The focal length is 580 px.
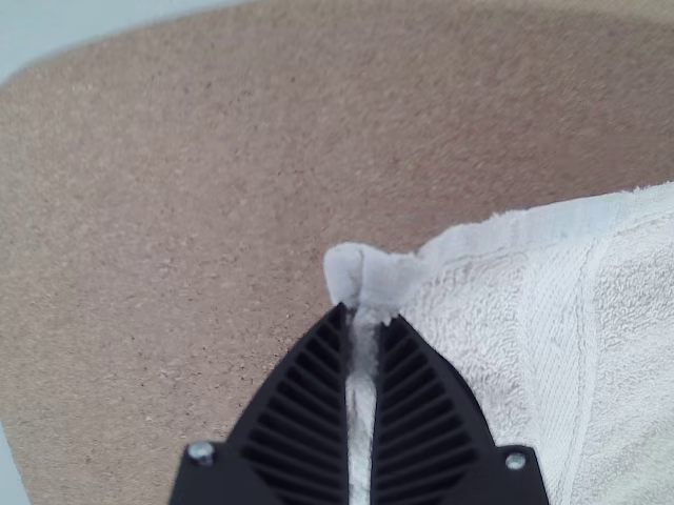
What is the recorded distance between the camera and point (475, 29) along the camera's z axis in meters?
0.180

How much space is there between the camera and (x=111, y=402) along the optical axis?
17.4 cm

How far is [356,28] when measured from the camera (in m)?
0.176

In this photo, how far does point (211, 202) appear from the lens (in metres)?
0.174

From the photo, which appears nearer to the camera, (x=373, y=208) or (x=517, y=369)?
(x=517, y=369)

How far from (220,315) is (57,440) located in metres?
0.081

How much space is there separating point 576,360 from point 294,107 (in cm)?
11.4

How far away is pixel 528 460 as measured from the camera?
78 millimetres

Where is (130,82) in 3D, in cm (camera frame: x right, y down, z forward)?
(-7.6, -5.9, 16.8)

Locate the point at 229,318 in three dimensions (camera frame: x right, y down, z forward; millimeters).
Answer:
(-42, 17, 177)

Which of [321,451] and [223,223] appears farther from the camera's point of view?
[223,223]

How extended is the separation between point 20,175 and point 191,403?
0.326 ft

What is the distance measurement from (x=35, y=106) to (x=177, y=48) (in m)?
0.056

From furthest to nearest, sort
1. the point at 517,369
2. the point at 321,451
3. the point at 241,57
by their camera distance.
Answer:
the point at 241,57 > the point at 517,369 > the point at 321,451

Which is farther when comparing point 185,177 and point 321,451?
point 185,177

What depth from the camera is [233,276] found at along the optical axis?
17.6 centimetres

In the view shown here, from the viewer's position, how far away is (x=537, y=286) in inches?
5.96

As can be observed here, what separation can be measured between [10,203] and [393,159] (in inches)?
5.27

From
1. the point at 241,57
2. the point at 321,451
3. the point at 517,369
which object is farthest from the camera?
the point at 241,57

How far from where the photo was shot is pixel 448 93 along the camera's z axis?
181 mm

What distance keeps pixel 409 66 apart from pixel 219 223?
7.8 centimetres

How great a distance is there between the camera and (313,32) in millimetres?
174

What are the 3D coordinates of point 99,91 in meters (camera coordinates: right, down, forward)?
(-0.088, -0.057, 0.167)
